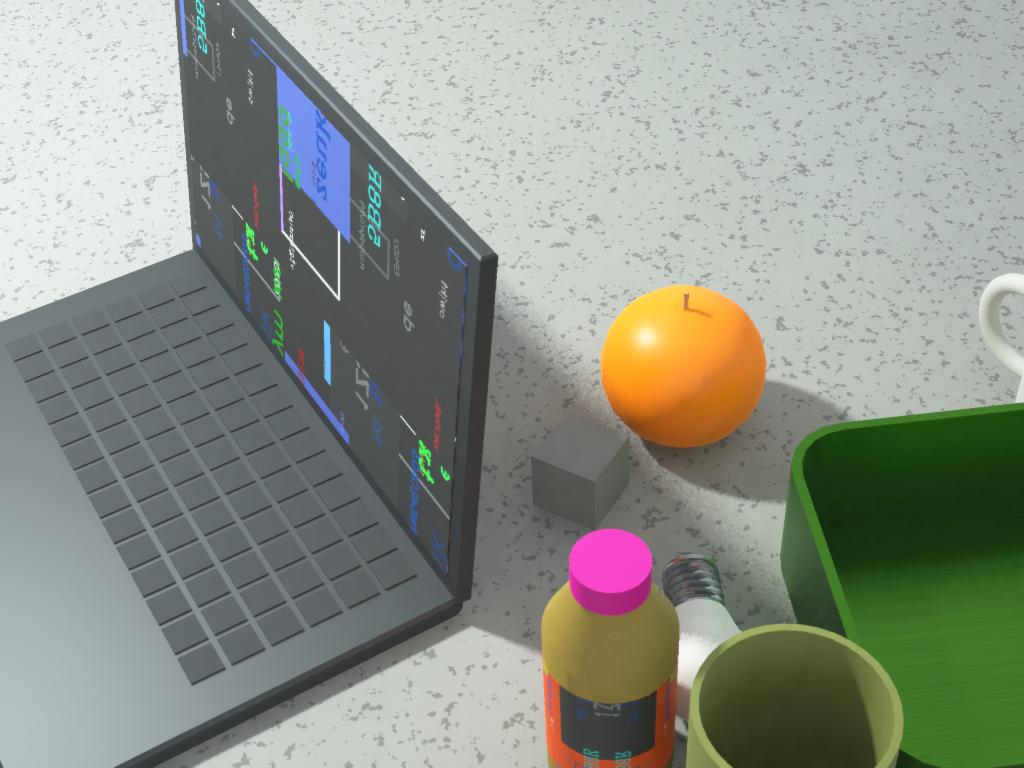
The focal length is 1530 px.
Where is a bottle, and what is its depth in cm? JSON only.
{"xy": [610, 659], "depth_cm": 55.9}
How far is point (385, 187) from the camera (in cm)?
62.5
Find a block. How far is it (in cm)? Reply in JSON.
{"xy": [580, 470], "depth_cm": 71.4}
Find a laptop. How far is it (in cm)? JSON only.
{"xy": [241, 428], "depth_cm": 77.5}
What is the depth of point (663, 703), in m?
0.585
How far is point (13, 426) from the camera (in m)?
0.784
